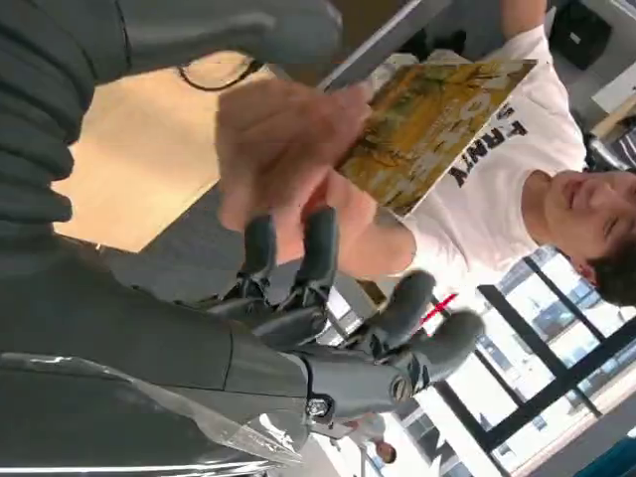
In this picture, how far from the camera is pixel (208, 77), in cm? Depth: 45.9 centimeters.
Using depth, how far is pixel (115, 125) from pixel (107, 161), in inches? 1.8 inches
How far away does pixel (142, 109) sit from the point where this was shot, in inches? The depth is 17.6 inches.
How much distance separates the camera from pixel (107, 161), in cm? Roughly 47.2 centimeters.
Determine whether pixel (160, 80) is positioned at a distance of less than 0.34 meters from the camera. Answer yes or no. no
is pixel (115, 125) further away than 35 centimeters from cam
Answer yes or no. yes
